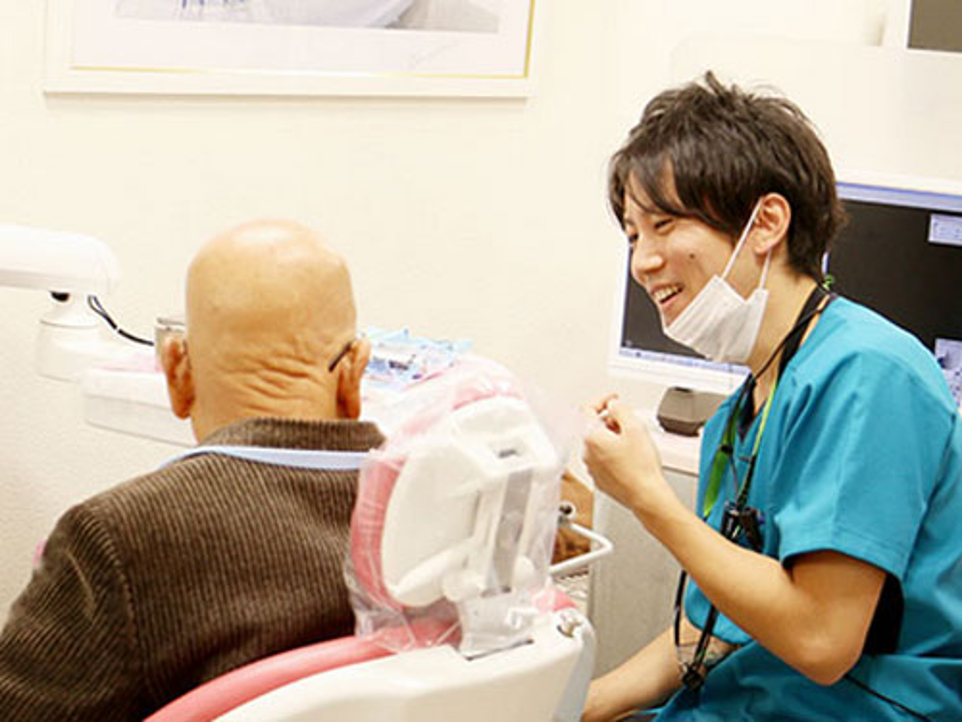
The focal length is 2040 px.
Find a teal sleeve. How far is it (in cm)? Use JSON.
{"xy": [857, 463], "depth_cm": 215.7}
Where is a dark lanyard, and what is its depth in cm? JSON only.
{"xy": [724, 459], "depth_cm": 244.2}
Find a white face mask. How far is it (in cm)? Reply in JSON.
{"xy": [724, 314], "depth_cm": 234.4}
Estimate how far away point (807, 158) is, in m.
2.338
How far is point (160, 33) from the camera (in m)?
3.013
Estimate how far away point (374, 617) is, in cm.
183.9
